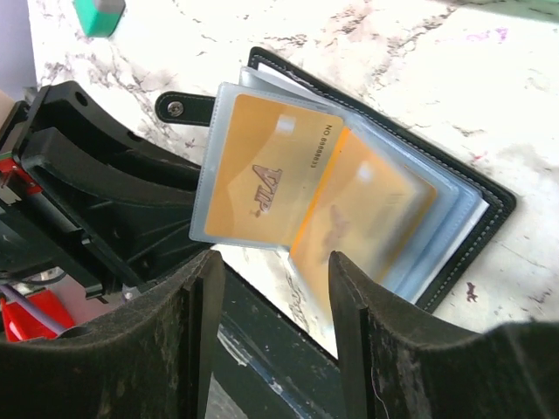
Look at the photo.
Query: camera-to-surface at 153,202 minus camera-to-surface at 351,339?
Result: 97mm
Query: Depth to the surface at 94,214, please.
Result: 184mm
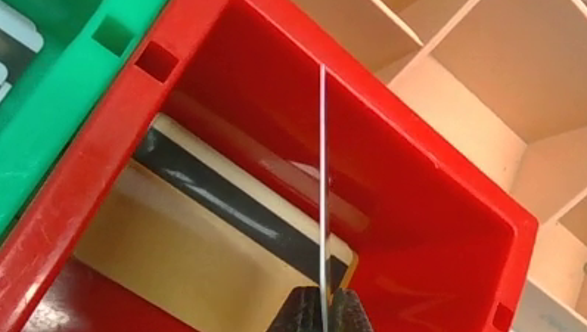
Query: camera-to-surface at 553,247 minus camera-to-surface at 295,62?
Result: 132mm
Query: Depth to the surface at 544,65, please.
Result: 222mm
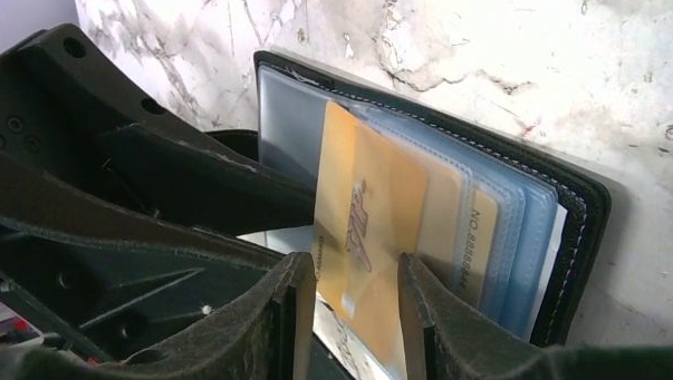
Query: camera-to-surface at 372,379 minus camera-to-surface at 5,197?
Result: 71mm
Query: Depth to the surface at 624,64, please.
Result: 92mm
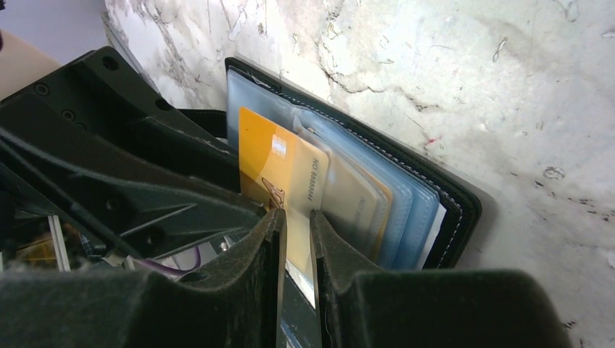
Query: camera-to-surface at 329,26 minus camera-to-surface at 519,195?
Result: 36mm
Query: Depth to the surface at 362,80, please.
Result: 113mm
